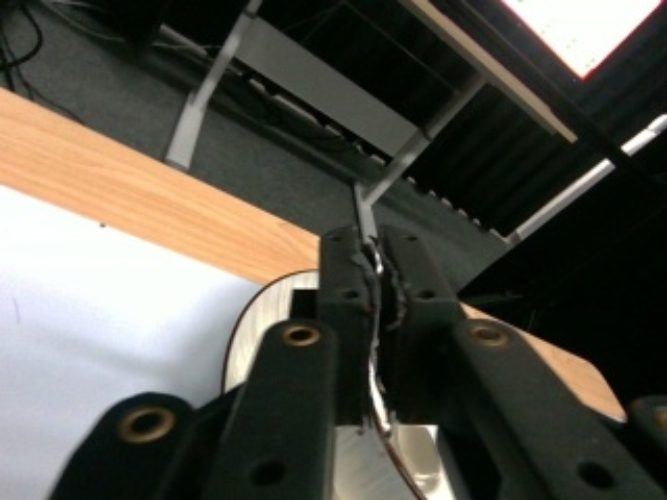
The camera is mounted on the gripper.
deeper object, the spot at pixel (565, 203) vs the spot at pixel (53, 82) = The spot at pixel (565, 203).
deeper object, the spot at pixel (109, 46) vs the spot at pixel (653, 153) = The spot at pixel (109, 46).
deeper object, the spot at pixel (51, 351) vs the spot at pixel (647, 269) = The spot at pixel (647, 269).
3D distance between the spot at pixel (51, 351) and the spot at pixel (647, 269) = 1.5 meters.
